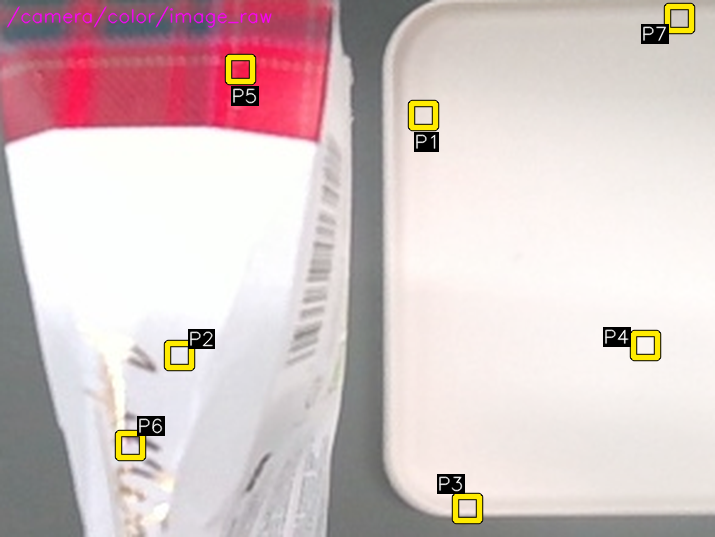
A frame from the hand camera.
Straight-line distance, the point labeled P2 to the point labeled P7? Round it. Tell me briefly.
Roughly 46 centimeters in a straight line.
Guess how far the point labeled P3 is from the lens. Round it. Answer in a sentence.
I'd say 51 centimeters.
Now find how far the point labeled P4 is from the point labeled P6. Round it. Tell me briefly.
~45 centimeters
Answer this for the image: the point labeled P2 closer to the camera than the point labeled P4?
Yes.
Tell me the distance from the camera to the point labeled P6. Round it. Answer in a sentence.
The camera is 10 centimeters from the point labeled P6.
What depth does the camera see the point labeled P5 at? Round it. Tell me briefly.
About 11 centimeters from the camera.
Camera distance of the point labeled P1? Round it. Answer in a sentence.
The camera is 50 centimeters from the point labeled P1.
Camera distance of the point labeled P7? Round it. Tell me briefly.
Somewhere near 50 centimeters.
